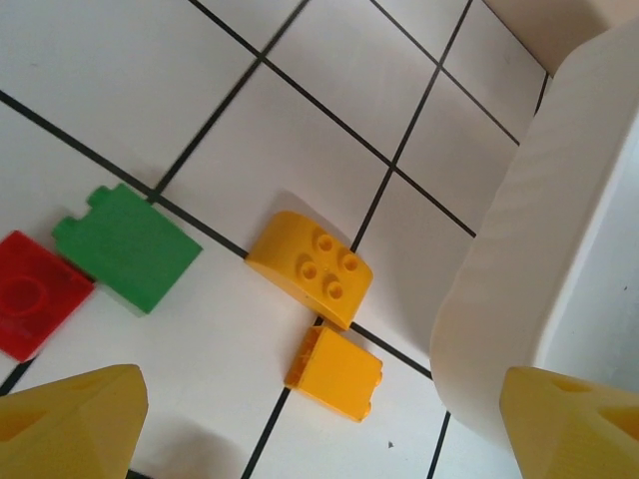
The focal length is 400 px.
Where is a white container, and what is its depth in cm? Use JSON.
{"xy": [544, 293], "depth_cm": 12.8}
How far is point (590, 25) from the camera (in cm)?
31.2
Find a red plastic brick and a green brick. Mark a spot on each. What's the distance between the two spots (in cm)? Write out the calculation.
Red plastic brick: at (43, 288), depth ≈ 13.3 cm
Green brick: at (125, 244), depth ≈ 14.0 cm
Difference in the image plane ≈ 2.9 cm
Depth difference = 14.0 − 13.3 = 0.7 cm
Total distance = √(difference in the image plane² + depth difference²) = √(2.9² + 0.7²) = 3.0 cm
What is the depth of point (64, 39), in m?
0.172
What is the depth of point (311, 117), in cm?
22.5
